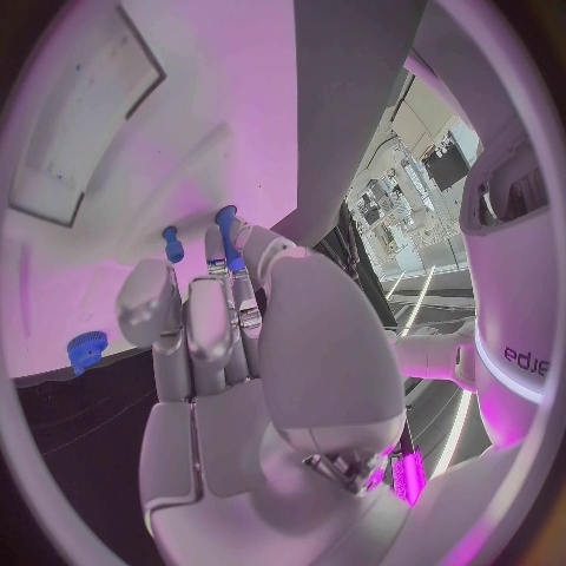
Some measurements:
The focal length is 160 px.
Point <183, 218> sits 107 millimeters from the camera.
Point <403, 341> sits 329 millimeters from the camera.
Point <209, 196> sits 109 millimeters from the camera.
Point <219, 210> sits 128 millimeters from the camera.
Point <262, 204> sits 169 millimeters from the camera.
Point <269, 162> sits 122 millimeters from the camera.
